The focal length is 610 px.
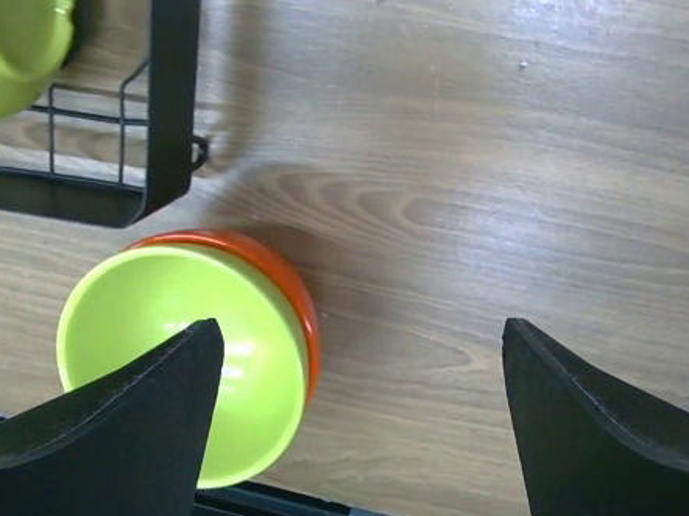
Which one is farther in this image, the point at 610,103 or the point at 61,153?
the point at 61,153

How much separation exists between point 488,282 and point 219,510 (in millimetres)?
225

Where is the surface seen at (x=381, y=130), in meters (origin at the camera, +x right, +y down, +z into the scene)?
(0.018, -0.061, 0.293)

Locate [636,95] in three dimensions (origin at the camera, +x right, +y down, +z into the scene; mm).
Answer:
(132, -73, 266)

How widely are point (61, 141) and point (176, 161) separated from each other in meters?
0.092

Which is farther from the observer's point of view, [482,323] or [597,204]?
[482,323]

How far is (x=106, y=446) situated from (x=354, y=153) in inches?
8.95

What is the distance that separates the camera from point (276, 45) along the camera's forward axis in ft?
0.950

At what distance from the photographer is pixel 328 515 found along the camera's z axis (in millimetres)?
376

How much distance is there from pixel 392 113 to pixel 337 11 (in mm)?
52

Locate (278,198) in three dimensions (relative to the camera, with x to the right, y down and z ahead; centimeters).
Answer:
(-3.3, -3.0, 31.5)

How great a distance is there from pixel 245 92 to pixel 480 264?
144 millimetres

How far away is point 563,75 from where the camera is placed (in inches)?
10.60

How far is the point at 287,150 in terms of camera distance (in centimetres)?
30.5

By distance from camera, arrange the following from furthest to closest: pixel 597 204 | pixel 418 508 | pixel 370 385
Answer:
1. pixel 418 508
2. pixel 370 385
3. pixel 597 204

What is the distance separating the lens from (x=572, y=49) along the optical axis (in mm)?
265

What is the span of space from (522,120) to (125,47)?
19.4 cm

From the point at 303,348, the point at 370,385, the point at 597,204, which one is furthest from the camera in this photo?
the point at 370,385

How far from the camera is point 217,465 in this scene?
0.278 m

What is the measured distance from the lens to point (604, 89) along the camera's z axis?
268 mm

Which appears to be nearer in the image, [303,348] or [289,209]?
[303,348]

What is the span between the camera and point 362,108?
0.956 ft

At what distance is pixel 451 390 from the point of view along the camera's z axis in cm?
33.3
